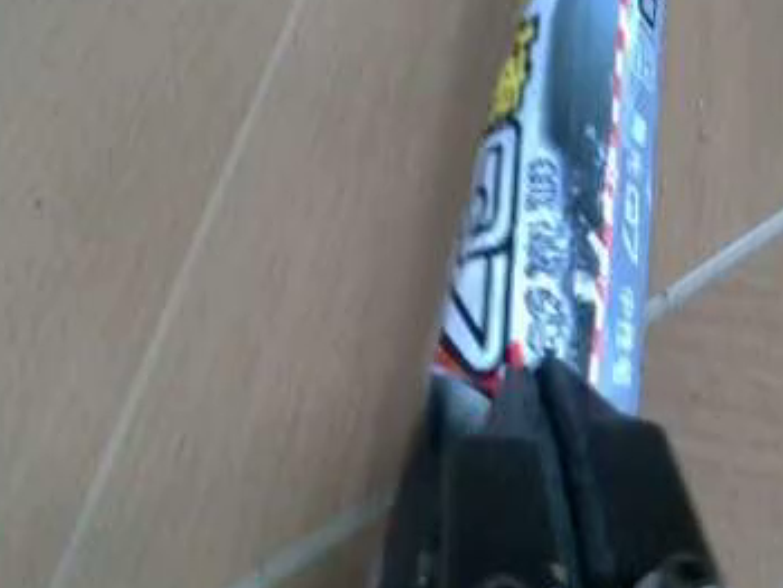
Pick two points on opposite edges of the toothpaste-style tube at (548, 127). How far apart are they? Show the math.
Real span ≈ 3.7 cm
Endpoints: (489, 123), (654, 136)
Apparent span = √((654 − 489)² + (136 − 123)²) = 166 px
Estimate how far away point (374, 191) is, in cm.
18.6
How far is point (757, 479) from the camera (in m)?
0.15
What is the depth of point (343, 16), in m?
0.21
